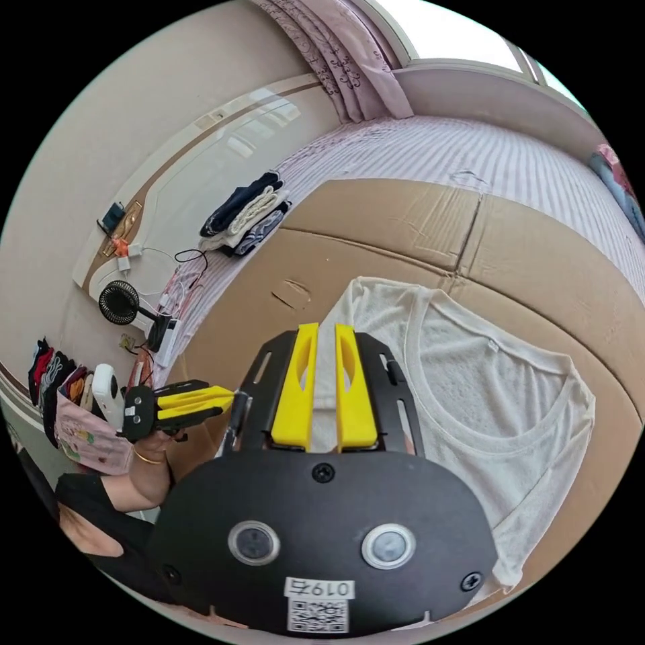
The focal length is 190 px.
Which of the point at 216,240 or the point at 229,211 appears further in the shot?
the point at 216,240

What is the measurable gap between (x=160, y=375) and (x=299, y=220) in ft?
2.98

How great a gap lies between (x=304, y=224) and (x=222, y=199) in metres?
0.96

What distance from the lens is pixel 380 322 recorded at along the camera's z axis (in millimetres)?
319

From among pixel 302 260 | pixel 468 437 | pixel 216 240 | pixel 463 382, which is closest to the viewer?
pixel 468 437

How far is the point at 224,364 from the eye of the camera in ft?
1.54

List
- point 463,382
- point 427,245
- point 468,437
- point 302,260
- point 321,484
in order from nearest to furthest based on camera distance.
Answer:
point 321,484, point 468,437, point 463,382, point 427,245, point 302,260

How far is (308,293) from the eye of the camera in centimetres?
43.7

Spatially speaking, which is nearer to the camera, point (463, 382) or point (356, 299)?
point (463, 382)

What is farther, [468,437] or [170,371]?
[170,371]

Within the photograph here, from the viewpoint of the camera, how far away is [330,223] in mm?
516

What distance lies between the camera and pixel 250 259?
648mm

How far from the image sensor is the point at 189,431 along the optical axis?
43.3 centimetres

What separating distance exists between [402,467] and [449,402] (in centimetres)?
24.4

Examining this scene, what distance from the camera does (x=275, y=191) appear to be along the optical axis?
2.164 ft

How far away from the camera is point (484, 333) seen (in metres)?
0.23

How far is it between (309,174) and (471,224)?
900mm

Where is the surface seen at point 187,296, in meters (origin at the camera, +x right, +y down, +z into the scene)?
(-0.704, -0.178, 0.822)

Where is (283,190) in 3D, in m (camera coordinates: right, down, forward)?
(-0.172, -0.606, 0.672)

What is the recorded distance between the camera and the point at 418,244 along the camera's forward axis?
0.35 meters

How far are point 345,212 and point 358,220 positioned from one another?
0.252ft

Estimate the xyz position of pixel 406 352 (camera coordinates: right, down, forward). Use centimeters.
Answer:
(13.1, 3.4, 27.8)

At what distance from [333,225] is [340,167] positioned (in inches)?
21.38
